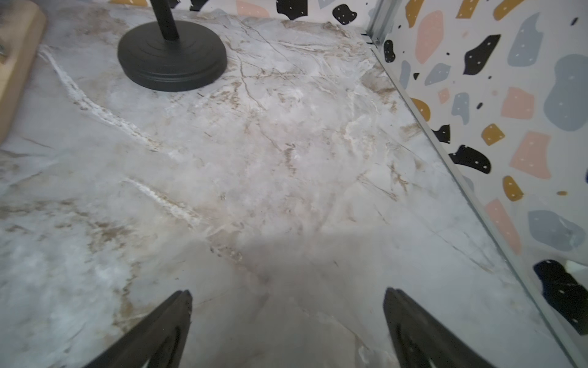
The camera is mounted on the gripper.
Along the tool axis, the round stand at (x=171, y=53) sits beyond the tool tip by 0.183 m.
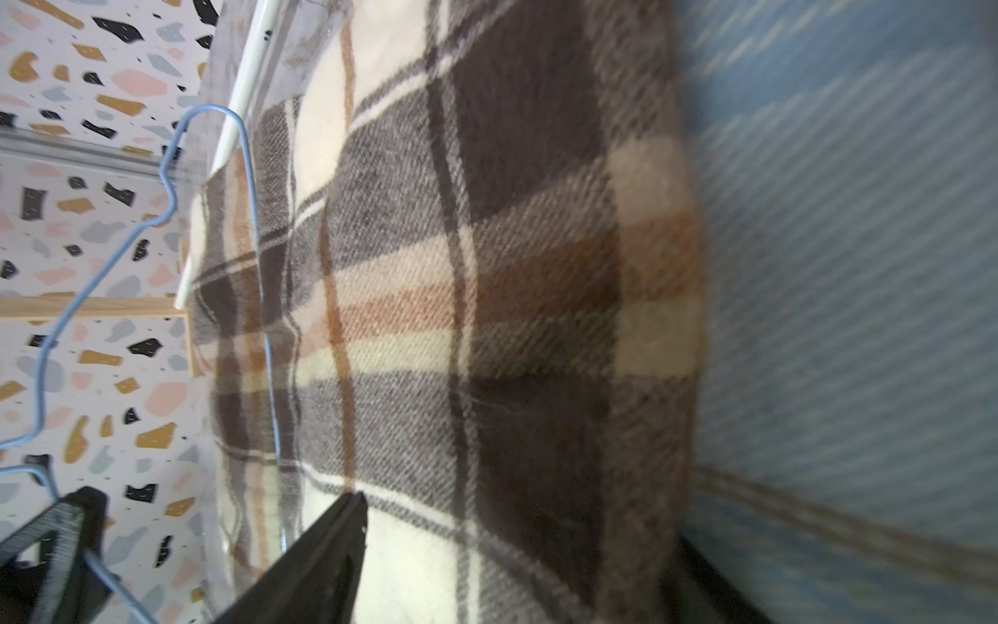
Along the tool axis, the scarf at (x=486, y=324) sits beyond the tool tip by 0.018 m.
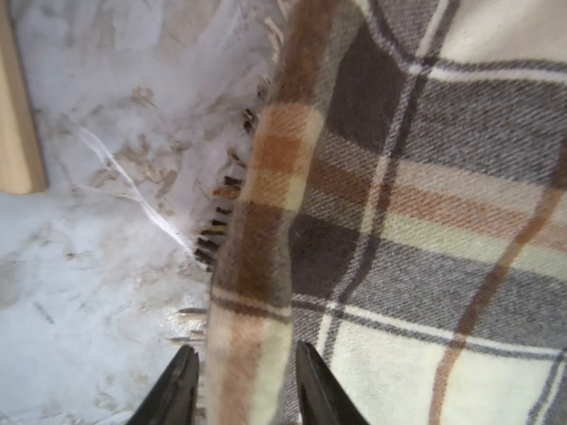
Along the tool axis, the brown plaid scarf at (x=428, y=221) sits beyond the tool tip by 0.051 m.
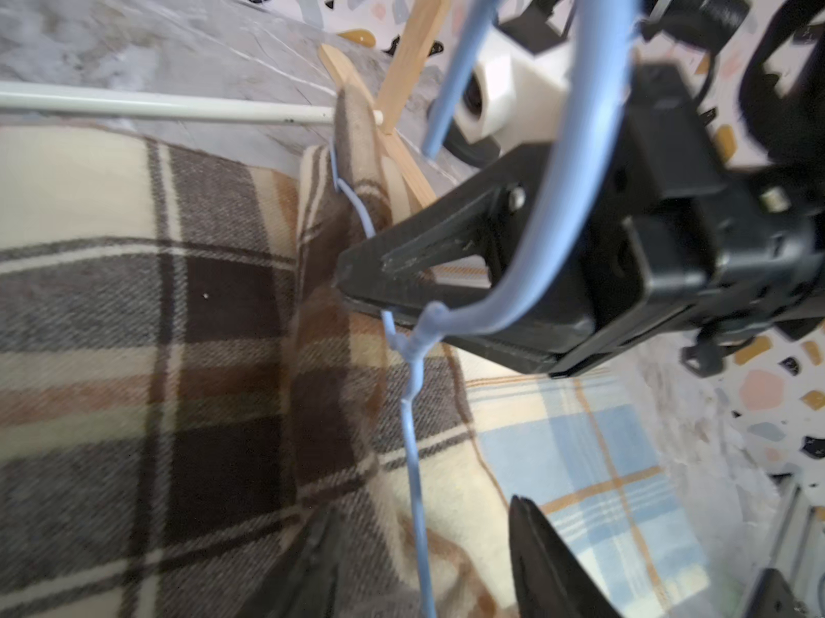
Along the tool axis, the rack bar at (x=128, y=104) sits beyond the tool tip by 0.203 m.
